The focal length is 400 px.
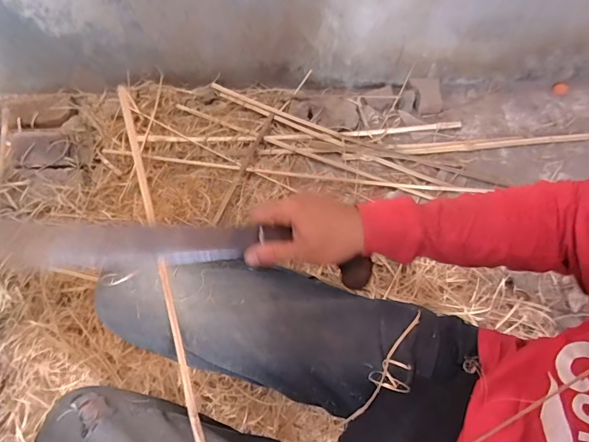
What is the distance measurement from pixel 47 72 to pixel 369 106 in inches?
35.73

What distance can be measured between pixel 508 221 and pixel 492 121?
84.3cm

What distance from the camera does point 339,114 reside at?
1.089 meters

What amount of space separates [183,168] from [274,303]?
2.220 feet

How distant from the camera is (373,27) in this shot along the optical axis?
103.6 cm

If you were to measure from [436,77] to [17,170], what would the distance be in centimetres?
113.6

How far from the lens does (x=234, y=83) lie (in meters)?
1.176

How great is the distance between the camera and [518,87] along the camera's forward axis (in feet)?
3.882

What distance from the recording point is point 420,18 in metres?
1.013

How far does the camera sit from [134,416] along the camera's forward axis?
437 millimetres

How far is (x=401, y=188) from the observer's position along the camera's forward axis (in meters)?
1.000

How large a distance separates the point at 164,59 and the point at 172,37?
0.232 ft

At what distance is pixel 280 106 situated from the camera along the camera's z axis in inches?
44.62

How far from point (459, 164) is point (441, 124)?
0.131m

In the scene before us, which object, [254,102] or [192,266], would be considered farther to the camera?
[254,102]

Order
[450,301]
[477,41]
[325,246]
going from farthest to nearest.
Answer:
[477,41] > [450,301] > [325,246]

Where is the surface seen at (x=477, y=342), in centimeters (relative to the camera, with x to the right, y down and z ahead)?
(21.6, 14.4, 46.7)

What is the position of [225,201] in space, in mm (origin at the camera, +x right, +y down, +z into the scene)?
(-169, -46, 983)

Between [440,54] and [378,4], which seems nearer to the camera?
[378,4]

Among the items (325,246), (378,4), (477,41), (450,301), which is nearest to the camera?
(325,246)

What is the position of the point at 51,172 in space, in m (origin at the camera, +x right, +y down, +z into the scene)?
(-0.593, -0.118, 0.982)

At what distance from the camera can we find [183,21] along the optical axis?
102.1cm

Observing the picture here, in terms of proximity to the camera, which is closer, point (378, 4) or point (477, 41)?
point (378, 4)
